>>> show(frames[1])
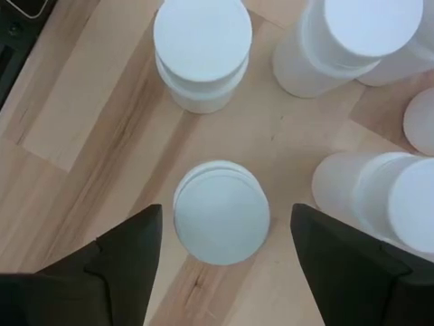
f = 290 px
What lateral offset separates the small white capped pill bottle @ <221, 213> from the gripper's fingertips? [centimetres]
left 0.3
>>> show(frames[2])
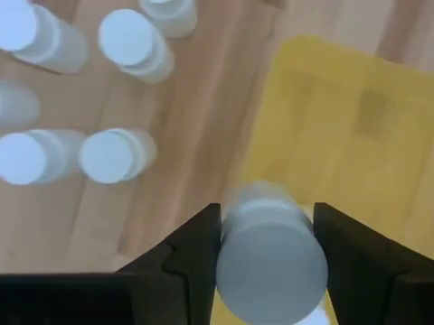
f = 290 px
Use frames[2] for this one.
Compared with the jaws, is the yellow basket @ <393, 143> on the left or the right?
right
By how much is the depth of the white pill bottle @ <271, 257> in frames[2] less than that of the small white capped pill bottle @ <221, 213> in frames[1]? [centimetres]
2.0
